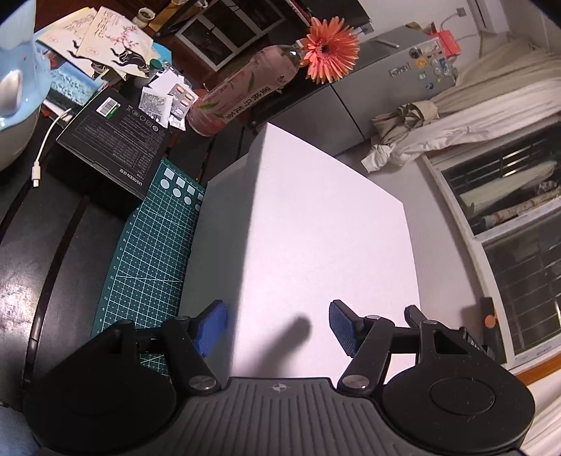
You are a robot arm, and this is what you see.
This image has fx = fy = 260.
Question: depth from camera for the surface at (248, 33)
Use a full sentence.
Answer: The distance from the camera to the surface at (248, 33) is 134.5 centimeters.

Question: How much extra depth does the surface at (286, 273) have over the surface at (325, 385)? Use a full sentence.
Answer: Relative to the surface at (325, 385), the surface at (286, 273) is further back by 10.0 centimeters.

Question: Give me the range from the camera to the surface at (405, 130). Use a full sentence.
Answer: Along the camera's viewing axis, the surface at (405, 130) is 135.1 centimeters out.

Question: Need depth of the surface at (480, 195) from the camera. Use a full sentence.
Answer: Measured from the camera, the surface at (480, 195) is 128.8 centimeters away.

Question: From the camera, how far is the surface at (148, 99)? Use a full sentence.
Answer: In camera coordinates, the surface at (148, 99) has a depth of 28.5 centimeters.

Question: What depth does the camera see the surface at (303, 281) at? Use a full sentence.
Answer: The distance from the camera to the surface at (303, 281) is 16.5 centimeters.

